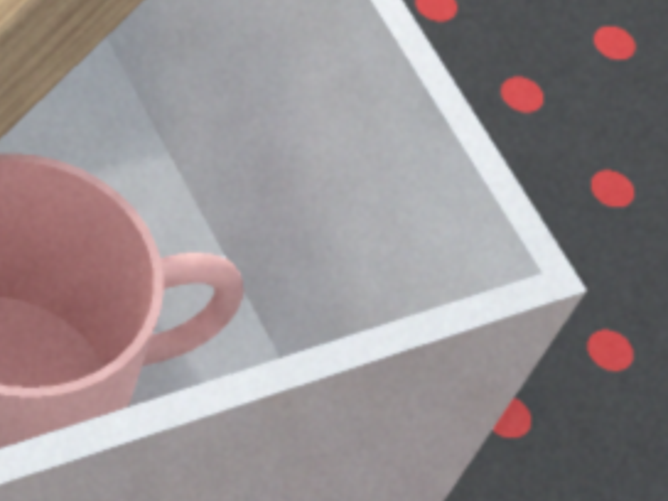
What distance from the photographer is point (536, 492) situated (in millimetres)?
708

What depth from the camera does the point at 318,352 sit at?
0.512 metres

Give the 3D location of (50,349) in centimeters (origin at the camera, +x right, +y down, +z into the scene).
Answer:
(-9.9, 3.5, 68.1)

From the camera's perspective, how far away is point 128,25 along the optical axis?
748mm

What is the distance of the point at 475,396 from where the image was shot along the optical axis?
1.890 feet

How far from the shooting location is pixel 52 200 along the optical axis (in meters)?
0.638

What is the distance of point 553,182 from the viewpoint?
31.06 inches

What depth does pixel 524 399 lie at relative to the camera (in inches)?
28.68

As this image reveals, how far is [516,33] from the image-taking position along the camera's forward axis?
0.829 m

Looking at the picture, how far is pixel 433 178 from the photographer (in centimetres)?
58.2
